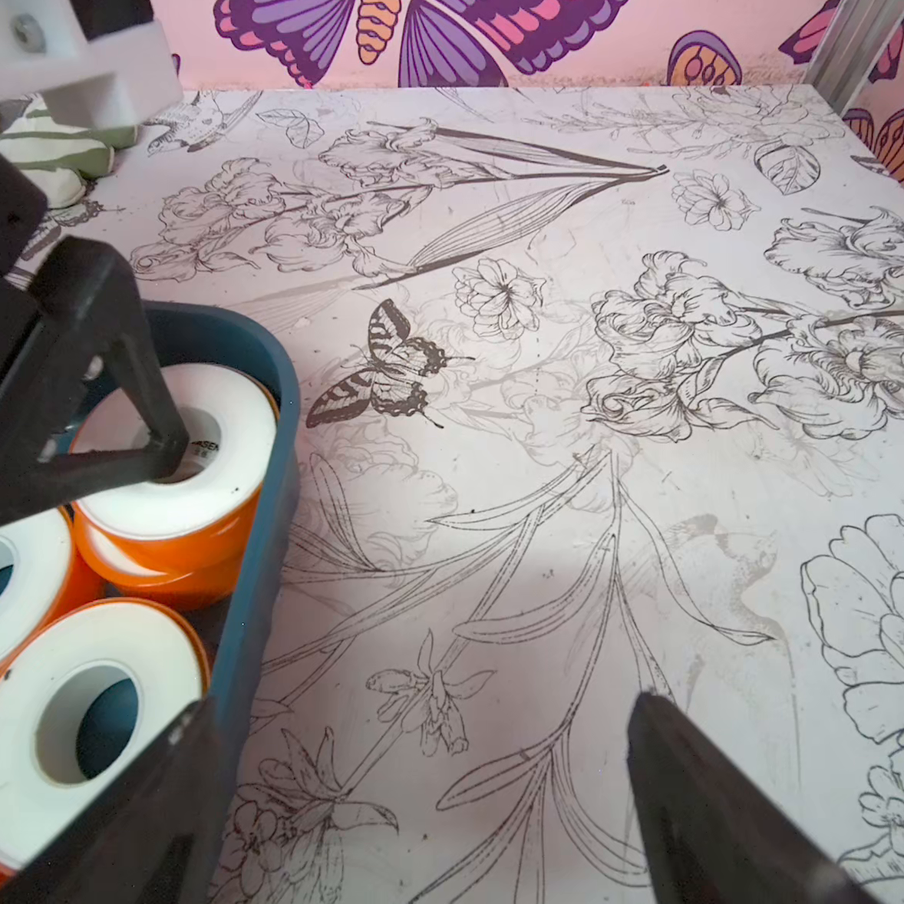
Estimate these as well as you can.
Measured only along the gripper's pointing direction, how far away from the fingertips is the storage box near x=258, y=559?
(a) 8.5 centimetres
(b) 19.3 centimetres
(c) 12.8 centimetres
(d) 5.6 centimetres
d
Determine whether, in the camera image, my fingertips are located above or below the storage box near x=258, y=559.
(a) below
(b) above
a
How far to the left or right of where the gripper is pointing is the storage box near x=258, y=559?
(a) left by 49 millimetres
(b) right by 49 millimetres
a
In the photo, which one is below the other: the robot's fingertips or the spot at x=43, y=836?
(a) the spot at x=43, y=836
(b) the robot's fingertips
a
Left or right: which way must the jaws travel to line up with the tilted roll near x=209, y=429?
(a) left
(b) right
a
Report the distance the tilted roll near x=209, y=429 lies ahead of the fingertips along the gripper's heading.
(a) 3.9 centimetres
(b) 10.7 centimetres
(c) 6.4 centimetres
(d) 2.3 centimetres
b
